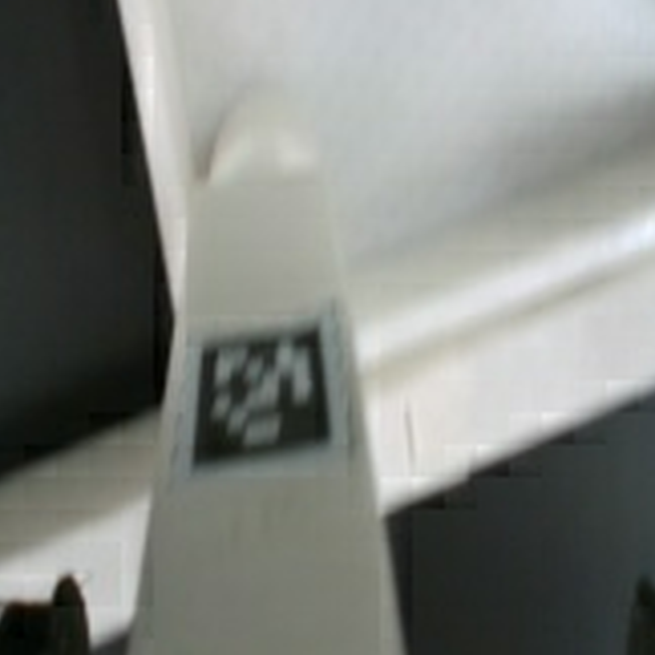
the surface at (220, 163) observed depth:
0.183 m
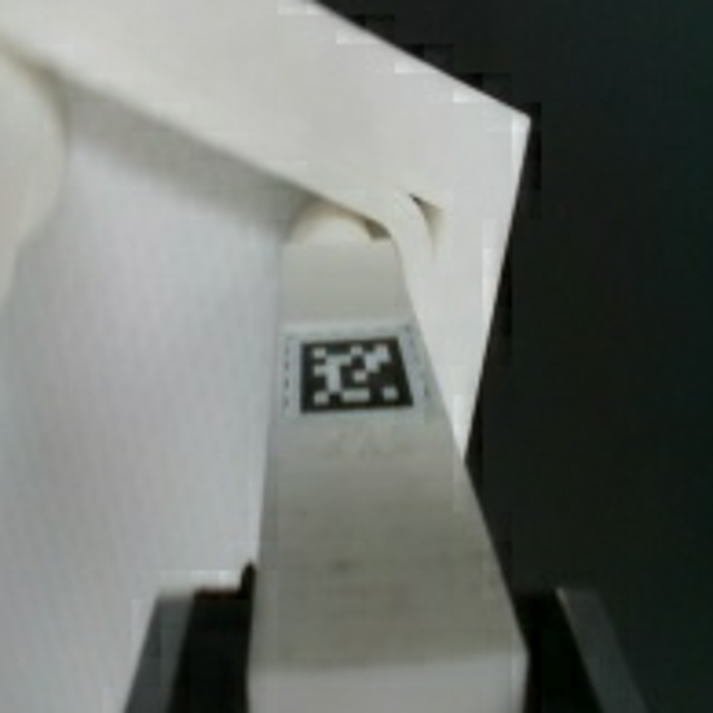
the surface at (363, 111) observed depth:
0.161 m
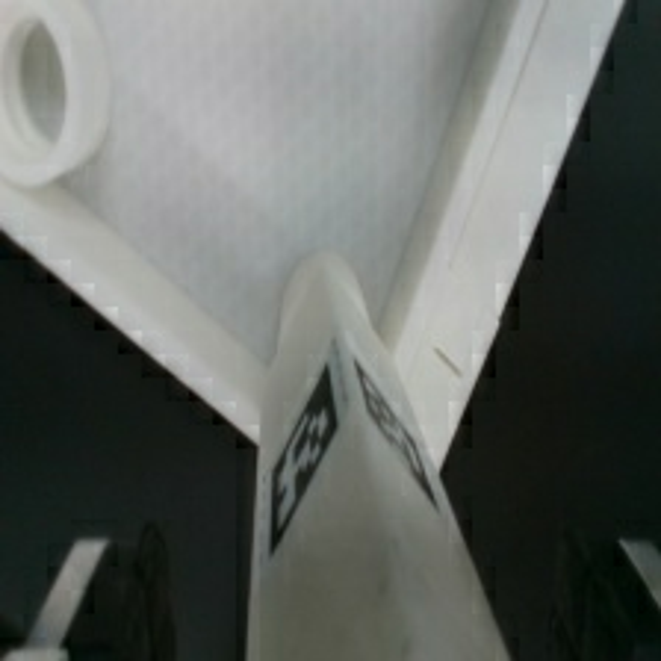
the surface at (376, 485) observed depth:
0.072 m
